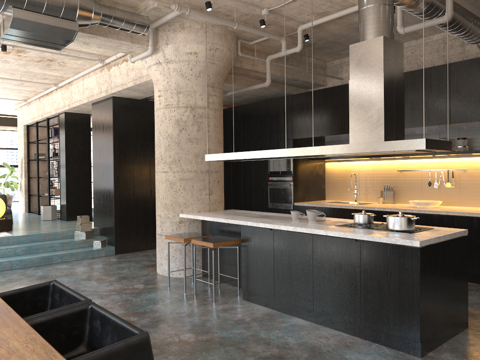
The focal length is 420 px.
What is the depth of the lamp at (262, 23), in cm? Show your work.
Edge pixels: (266, 8), (261, 28)
Real span ≈ 28.3 cm
Span in the image = sqrt((266 - 261)^2 + (28 - 8)^2) = 21 px
Depth = focal length * real span / span in the image = 420 * 28.3 / 21 = 566.0 cm
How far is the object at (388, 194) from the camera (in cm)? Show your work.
Edge pixels: (388, 185), (388, 203)
Real span ≈ 33.3 cm
Span in the image = 203 - 185 = 18 px
Depth = focal length * real span / span in the image = 420 * 33.3 / 18 = 777.0 cm
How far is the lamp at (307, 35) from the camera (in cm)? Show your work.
Edge pixels: (312, 27), (305, 42)
Real span ≈ 25.4 cm
Span in the image = sqrt((312 - 305)^2 + (42 - 27)^2) = 17 px
Depth = focal length * real span / span in the image = 420 * 25.4 / 17 = 627.5 cm
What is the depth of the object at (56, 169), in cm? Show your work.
Edge pixels: (56, 162), (56, 177)
Real span ≈ 42.7 cm
Span in the image = 177 - 162 = 15 px
Depth = focal length * real span / span in the image = 420 * 42.7 / 15 = 1195.6 cm
